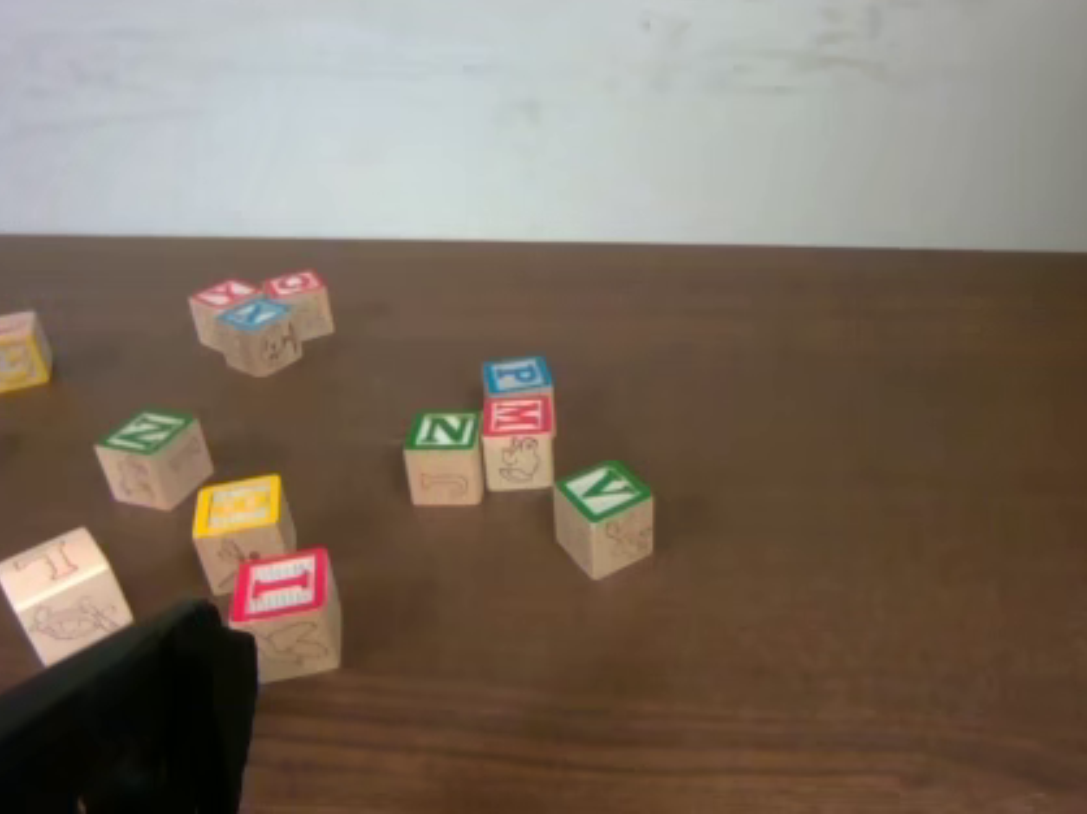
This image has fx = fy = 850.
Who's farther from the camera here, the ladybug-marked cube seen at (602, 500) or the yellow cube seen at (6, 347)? The yellow cube.
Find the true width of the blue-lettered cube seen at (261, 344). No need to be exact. Approximately 39 millimetres.
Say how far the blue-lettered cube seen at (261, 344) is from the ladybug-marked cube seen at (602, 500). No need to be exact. Approximately 237 millimetres.
